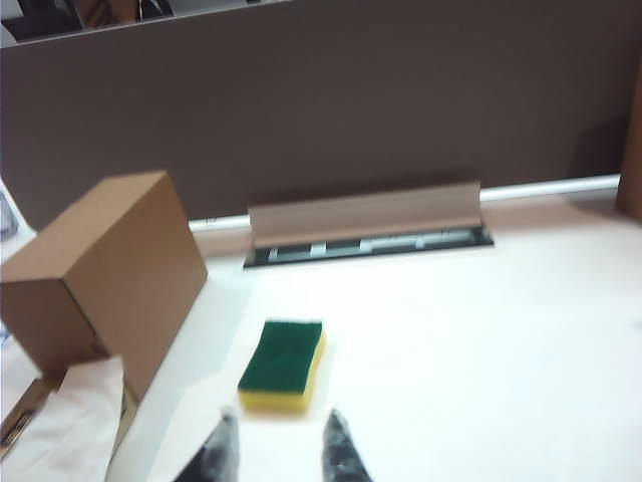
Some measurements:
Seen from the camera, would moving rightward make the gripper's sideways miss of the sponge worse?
yes
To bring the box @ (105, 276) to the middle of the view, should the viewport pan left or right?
left
